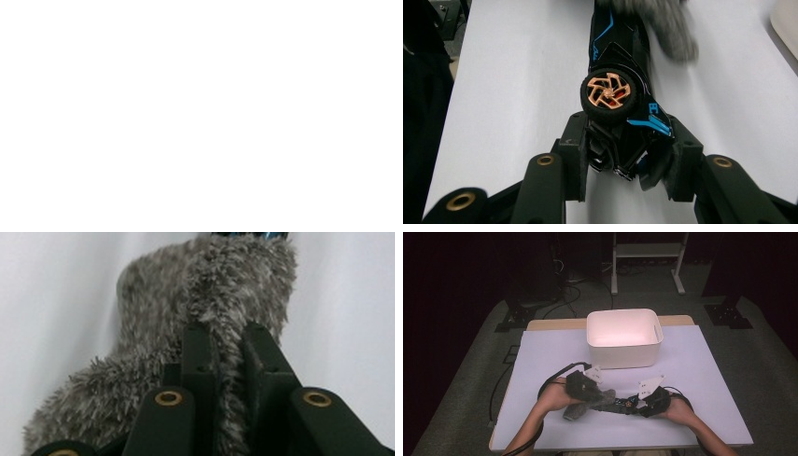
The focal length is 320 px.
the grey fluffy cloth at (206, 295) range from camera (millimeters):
103
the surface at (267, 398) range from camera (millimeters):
77
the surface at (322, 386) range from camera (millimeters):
186
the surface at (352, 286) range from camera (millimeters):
198
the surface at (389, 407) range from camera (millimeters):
185
